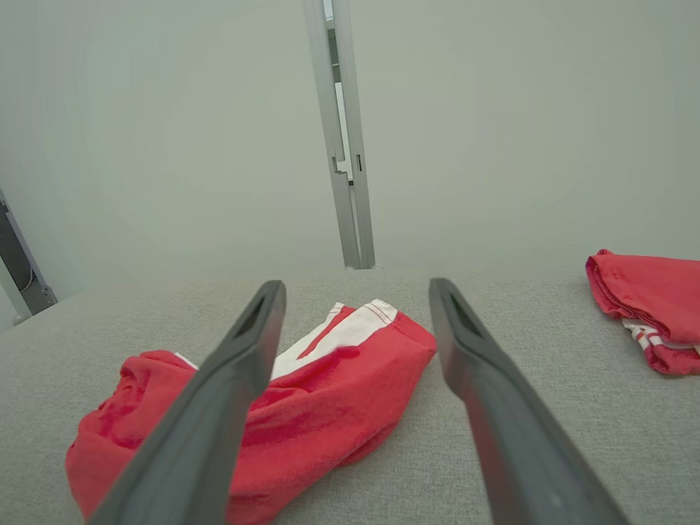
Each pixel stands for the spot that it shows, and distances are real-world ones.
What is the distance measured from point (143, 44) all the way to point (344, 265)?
0.672 metres

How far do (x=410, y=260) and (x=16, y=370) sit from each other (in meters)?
0.710

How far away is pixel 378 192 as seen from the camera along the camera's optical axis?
0.807 meters

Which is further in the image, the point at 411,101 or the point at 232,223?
the point at 232,223

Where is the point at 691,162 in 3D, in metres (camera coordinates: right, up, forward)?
(0.642, 0.188, 0.663)

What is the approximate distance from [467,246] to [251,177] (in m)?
0.525

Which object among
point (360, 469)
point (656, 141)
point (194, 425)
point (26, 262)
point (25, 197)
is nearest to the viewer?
point (194, 425)

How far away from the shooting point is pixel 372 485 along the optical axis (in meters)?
0.236

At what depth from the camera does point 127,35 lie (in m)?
0.769

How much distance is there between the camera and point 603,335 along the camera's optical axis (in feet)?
1.100

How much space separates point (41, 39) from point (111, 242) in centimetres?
52.2

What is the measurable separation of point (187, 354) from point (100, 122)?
2.599ft

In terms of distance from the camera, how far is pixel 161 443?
0.061 metres

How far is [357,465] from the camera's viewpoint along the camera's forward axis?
0.250 m

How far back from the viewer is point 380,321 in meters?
0.333

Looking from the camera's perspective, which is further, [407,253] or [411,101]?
[407,253]

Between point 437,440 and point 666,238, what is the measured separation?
768mm

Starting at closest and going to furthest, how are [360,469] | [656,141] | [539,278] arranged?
1. [360,469]
2. [539,278]
3. [656,141]

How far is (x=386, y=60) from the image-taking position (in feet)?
2.286

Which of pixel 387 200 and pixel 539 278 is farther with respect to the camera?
pixel 387 200

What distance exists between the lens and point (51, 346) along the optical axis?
0.458m

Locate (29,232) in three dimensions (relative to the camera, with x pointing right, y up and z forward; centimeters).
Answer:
(-98.3, 9.3, 106.0)

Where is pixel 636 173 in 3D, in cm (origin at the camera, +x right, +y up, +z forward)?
(55.4, 17.1, 69.1)
